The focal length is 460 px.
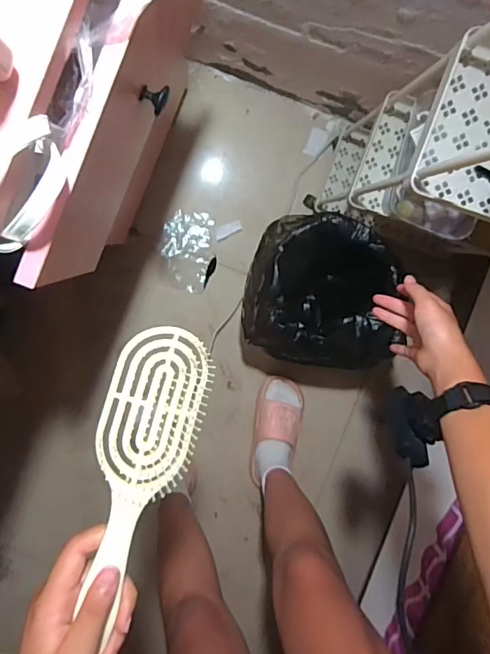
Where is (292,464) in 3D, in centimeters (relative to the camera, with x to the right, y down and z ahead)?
(9.3, 28.4, 109.4)

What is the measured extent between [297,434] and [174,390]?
763 millimetres

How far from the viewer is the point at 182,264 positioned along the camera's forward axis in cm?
101.9

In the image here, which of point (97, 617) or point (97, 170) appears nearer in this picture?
point (97, 617)

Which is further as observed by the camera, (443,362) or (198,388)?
(443,362)

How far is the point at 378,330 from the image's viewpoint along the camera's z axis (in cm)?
82.1

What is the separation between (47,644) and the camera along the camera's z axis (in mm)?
316

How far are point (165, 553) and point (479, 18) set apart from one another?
35.59 inches

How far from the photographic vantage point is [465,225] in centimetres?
68.2

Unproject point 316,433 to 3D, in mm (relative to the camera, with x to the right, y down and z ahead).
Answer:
(148, 219, 1109)

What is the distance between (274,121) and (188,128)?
190mm

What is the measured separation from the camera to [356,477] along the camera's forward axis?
3.647 ft

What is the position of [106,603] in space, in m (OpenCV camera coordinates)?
(-0.095, 0.176, 0.333)

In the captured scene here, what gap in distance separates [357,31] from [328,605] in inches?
29.42

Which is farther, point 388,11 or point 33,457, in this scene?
point 33,457

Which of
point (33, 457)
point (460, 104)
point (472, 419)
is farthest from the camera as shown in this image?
point (33, 457)

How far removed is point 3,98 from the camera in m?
0.279

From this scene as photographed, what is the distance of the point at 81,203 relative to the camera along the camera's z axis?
35.6cm

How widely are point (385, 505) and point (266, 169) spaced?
0.772m

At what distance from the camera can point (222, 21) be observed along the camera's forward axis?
71.4 centimetres

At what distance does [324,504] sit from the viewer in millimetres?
1109

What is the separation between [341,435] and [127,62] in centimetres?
95.2

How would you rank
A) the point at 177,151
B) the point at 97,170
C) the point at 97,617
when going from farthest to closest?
the point at 177,151 → the point at 97,170 → the point at 97,617
